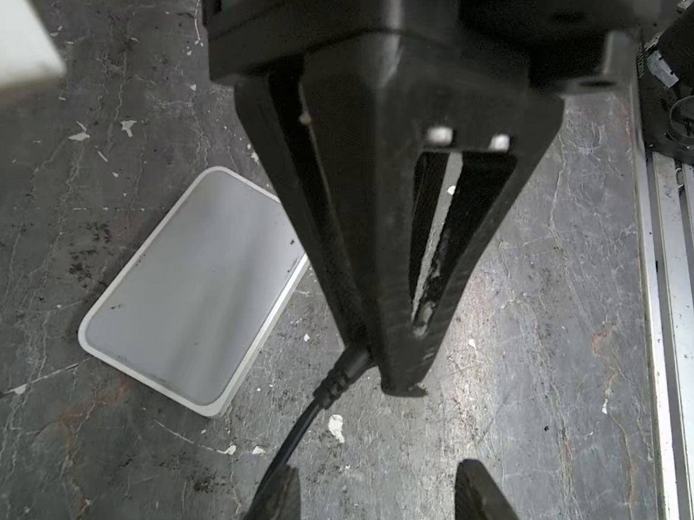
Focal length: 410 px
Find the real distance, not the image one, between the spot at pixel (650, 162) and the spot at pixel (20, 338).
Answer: around 44.0 centimeters
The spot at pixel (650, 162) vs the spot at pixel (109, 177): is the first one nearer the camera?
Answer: no
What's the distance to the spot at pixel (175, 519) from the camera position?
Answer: around 18.5 centimeters
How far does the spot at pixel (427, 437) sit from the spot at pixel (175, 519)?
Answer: around 12.2 centimeters
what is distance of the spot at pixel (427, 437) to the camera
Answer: around 21.5 centimeters
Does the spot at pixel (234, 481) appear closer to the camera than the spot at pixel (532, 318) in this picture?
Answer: yes
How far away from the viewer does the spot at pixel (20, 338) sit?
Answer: around 20.1 centimeters
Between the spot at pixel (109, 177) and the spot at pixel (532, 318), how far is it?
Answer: around 26.0 centimeters
